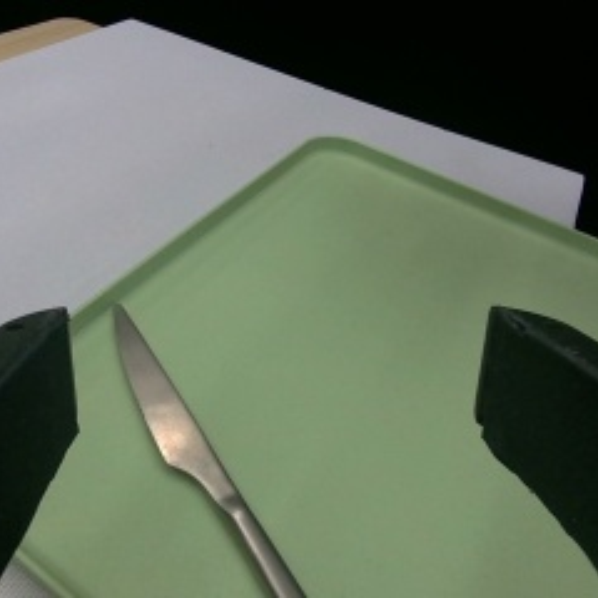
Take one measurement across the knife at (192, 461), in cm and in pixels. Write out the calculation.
Physical size ≈ 1.7 cm
Opposite edges: (179, 470), (213, 449)
Size in pixels = √((213 − 179)² + (470 − 449)²) = 40 px
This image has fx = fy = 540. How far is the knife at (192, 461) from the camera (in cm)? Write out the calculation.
Depth = focal length × physical size / size in pixels = 540 × 1.7 / 40 = 22.9 cm
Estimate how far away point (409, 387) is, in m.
0.278
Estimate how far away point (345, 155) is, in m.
0.452
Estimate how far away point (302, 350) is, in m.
0.286
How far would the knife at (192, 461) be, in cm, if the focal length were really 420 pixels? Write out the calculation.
Depth = focal length × physical size / size in pixels = 420 × 1.7 / 40 = 17.9 cm
